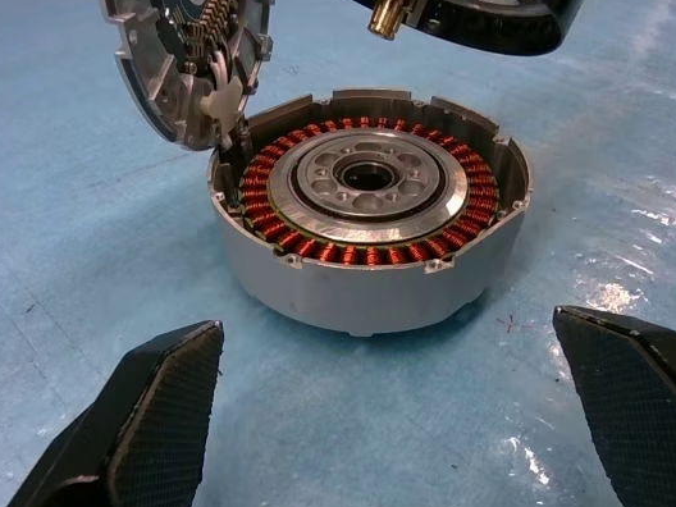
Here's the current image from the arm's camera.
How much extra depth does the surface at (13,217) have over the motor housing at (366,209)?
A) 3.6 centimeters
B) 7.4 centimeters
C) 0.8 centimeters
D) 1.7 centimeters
A) 3.6 centimeters
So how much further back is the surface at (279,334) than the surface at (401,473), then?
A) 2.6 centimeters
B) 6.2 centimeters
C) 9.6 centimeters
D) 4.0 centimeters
A) 2.6 centimeters
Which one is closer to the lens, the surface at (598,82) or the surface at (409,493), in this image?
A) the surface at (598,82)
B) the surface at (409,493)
B) the surface at (409,493)
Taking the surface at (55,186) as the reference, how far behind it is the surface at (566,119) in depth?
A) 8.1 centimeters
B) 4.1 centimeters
B) 4.1 centimeters
